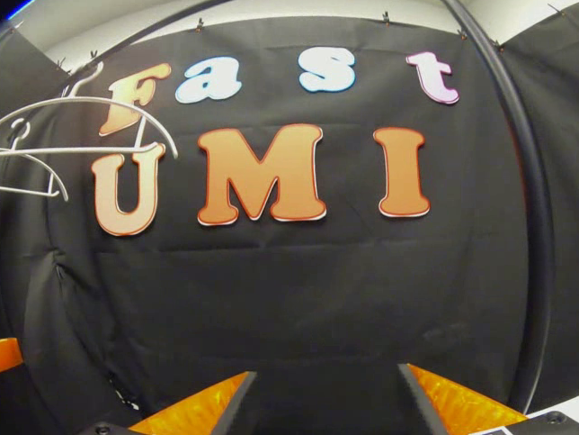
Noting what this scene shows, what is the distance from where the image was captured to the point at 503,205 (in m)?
0.832

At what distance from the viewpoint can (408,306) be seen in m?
0.791

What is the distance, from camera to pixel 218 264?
0.819m

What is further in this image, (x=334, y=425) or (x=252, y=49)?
(x=252, y=49)

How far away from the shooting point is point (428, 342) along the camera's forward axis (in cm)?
77.1

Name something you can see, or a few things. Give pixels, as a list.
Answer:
- hangers [53, 145]

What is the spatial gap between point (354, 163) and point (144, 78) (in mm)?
910

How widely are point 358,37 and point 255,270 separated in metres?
1.103

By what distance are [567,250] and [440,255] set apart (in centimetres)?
65.3

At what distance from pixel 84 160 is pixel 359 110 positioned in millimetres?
1012

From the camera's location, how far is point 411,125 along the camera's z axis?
885mm

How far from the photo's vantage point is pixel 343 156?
2.825ft

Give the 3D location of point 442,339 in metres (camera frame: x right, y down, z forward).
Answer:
(0.500, 0.443, 0.770)

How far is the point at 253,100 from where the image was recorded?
899 mm

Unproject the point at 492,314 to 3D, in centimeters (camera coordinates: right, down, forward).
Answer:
(70.6, 36.7, 77.2)

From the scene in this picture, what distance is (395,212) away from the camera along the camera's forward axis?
837mm

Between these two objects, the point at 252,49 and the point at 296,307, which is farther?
the point at 252,49
